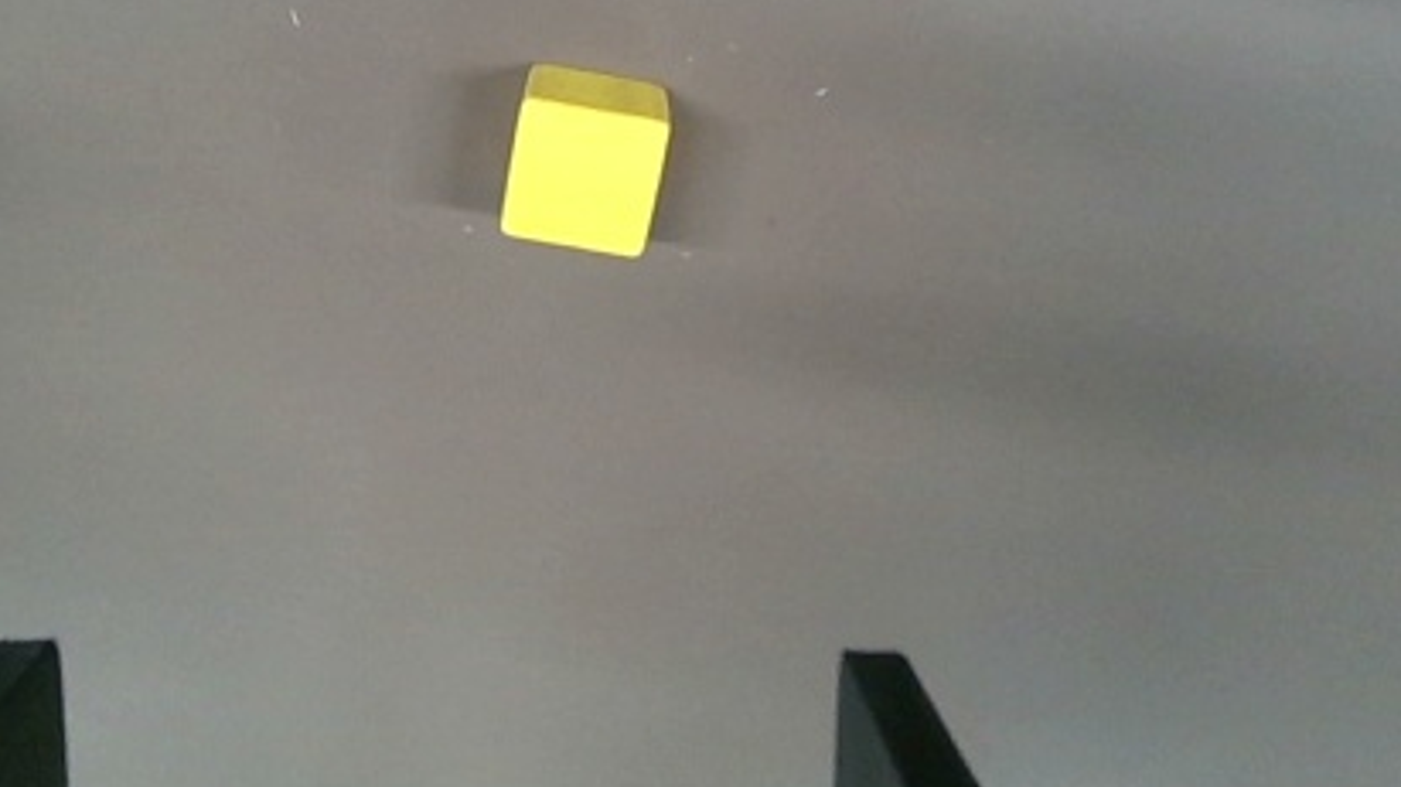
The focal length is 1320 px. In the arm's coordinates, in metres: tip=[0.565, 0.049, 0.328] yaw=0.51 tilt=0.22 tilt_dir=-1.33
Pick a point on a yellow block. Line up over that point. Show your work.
Yellow block: at (591, 137)
Spot straight below the gripper: (558, 107)
Gap right in the image ≈ 0.011 m
Gap up in the image ≈ -0.009 m
Image right, in the arm's axes = (cos(yaw), sin(yaw)) = (cos(0.51), sin(0.51)) = (0.873, 0.488)
Image up, in the arm's axes = (-sin(yaw), cos(yaw)) = (-0.488, 0.873)
Move = gap right × image right + gap up × image up = 0.011 × (0.873, 0.488) + (-0.009) × (-0.488, 0.873) = (0.014, -0.002) m
Target = tip + move = (0.565, 0.049) + (0.014, -0.002) = (0.579, 0.047) m
Length of the move = √(0.014² + (-0.002)²) = 0.014 m
Lined up already (within 0.02 m)? 0.014 < 0.02, so yes
